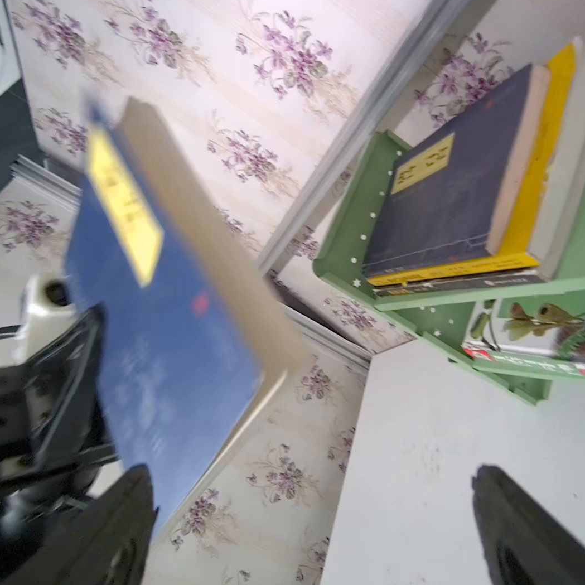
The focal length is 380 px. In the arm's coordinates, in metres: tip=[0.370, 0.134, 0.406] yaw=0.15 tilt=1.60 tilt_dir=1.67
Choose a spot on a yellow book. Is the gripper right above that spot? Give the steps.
Yellow book: pixel (512, 257)
Where the gripper would land: right of the picture
Error right in the picture ≈ 0.067 m (measured in the arm's xy plane; from this camera angle, the point appears left of the landing spot)
Error up in the picture ≈ 0.143 m
Picture right, in the arm's axes = (cos(yaw), sin(yaw)) = (cos(0.15), sin(0.15)) = (0.989, 0.149)
Picture up, in the arm's axes = (-sin(yaw), cos(yaw)) = (-0.149, 0.989)
Move = error right × picture right + error up × picture up = 0.067 × (0.989, 0.149) + 0.143 × (-0.149, 0.989) = (0.045, 0.151) m
Target = tip + move = (0.370, 0.134) + (0.045, 0.151) = (0.415, 0.285) m
Length of the move = √(0.045² + 0.151²) = 0.158 m
Lined up (within 0.02 m)? 0.158 ≥ 0.02, so no
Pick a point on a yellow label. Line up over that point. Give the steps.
Yellow label: pixel (140, 235)
Where the gripper would land: right of the picture
Error right in the picture ≈ -0.025 m
Error up in the picture ≈ 0.119 m
Picture right, in the arm's axes = (cos(yaw), sin(yaw)) = (cos(0.15), sin(0.15)) = (0.989, 0.149)
Picture up, in the arm's axes = (-sin(yaw), cos(yaw)) = (-0.149, 0.989)
Move = error right × picture right + error up × picture up = -0.025 × (0.989, 0.149) + 0.119 × (-0.149, 0.989) = (-0.042, 0.114) m
Target = tip + move = (0.370, 0.134) + (-0.042, 0.114) = (0.328, 0.248) m
Length of the move = √((-0.042)² + 0.114²) = 0.121 m
Lined up to begin with (within 0.02 m)? 0.121 ≥ 0.02, so no
